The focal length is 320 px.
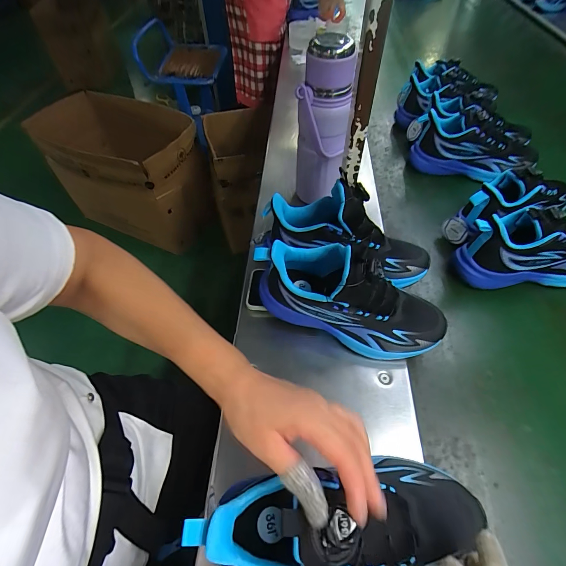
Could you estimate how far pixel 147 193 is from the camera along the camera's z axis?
1.192 metres

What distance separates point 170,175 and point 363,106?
39.61 inches

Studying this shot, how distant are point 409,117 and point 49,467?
2.996 ft

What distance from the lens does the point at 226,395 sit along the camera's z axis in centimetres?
26.1

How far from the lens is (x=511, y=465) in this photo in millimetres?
374

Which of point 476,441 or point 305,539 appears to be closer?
point 305,539

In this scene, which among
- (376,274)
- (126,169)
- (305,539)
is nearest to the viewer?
(305,539)

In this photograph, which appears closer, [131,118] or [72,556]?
[72,556]

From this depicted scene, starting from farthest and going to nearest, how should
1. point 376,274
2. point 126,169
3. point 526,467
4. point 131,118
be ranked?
point 131,118 → point 126,169 → point 526,467 → point 376,274

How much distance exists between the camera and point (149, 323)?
28.0 centimetres

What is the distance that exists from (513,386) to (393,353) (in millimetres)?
176

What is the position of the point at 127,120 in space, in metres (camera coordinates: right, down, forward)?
(-0.661, -0.691, 1.318)

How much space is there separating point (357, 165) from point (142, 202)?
1038mm

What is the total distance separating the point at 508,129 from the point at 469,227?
1.122ft

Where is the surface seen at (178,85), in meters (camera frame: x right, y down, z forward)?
(-0.441, -0.835, 1.305)

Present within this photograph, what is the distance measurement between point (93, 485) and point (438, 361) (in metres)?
0.427

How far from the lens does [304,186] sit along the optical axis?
2.061 feet

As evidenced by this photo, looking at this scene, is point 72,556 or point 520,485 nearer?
point 72,556

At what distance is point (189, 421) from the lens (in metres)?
0.409

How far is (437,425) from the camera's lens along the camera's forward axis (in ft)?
1.315

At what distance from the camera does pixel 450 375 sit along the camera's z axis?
439mm

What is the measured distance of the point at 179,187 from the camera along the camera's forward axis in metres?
1.250

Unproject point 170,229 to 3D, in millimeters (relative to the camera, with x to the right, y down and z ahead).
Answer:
(-474, -227, 1320)
